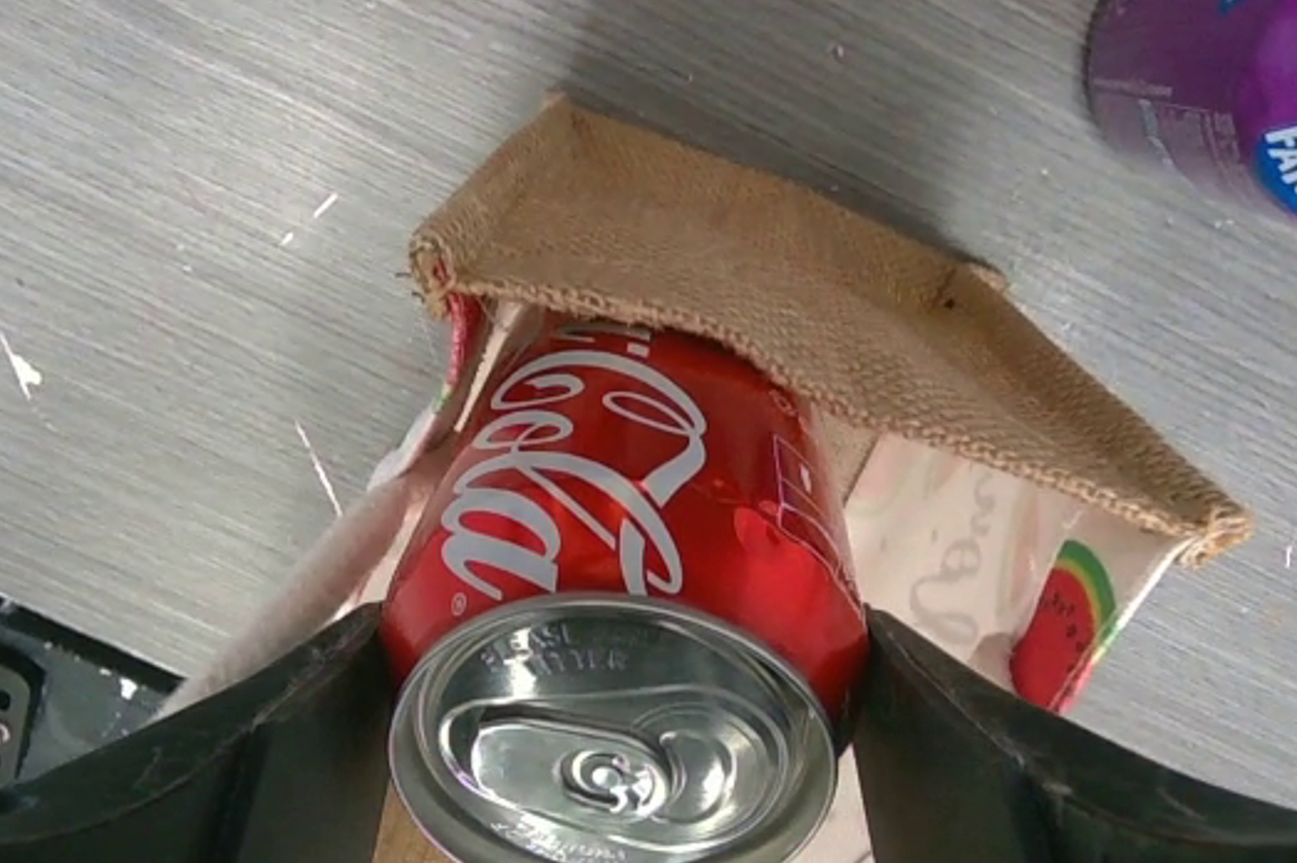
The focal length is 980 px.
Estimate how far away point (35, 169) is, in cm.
29.8
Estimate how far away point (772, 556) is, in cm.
11.9
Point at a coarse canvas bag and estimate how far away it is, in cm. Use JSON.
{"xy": [1015, 507], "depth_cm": 19.8}
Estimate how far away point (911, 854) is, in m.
0.12
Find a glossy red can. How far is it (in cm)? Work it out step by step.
Location: (636, 462)
Edges: (440, 490), (843, 539)
Apparent size = sqrt((843 - 440)^2 + (539 - 490)^2) = 406 px
Actual size: about 5.5 cm
Depth = focal length * actual size / apparent size = 980 * 5.5 / 406 = 13.3 cm
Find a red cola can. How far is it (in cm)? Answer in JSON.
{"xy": [626, 618], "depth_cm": 10.9}
